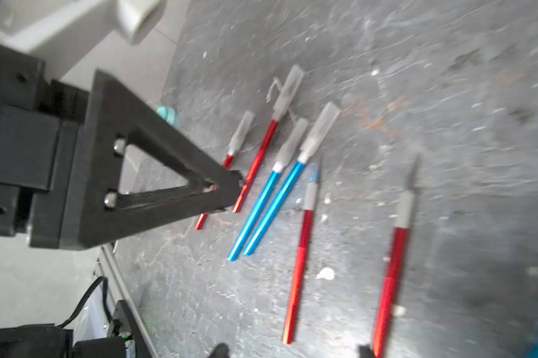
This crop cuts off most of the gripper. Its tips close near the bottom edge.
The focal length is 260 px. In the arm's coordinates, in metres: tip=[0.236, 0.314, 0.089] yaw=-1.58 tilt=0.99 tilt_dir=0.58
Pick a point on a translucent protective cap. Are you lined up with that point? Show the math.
Translucent protective cap: at (287, 92)
Going straight down, the gripper lands at: (378, 336)
Error right in the picture ≈ -0.066 m
Error up in the picture ≈ 0.188 m
Picture right, in the arm's axes = (cos(yaw), sin(yaw)) = (cos(-1.58), sin(-1.58)) = (-0.009, -1.000)
Picture up, in the arm's axes = (-sin(yaw), cos(yaw)) = (1.000, -0.009)
Move = error right × picture right + error up × picture up = -0.066 × (-0.009, -1.000) + 0.188 × (1.000, -0.009) = (0.189, 0.064) m
New position = tip + move = (0.236, 0.314) + (0.189, 0.064) = (0.425, 0.378) m
Length of the move = √(0.189² + 0.064²) = 0.200 m
Lined up (within 0.02 m)? 0.200 ≥ 0.02, so no
